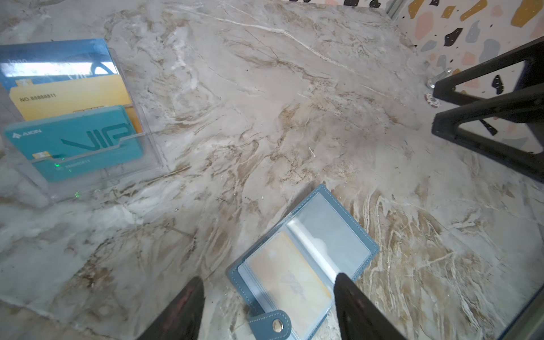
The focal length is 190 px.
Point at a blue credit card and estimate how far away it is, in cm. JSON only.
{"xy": [70, 144], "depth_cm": 17.7}
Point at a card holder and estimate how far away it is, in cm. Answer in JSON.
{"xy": [318, 244], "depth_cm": 22.7}
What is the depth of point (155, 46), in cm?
30.4
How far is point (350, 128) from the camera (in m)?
0.34
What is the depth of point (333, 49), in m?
0.43
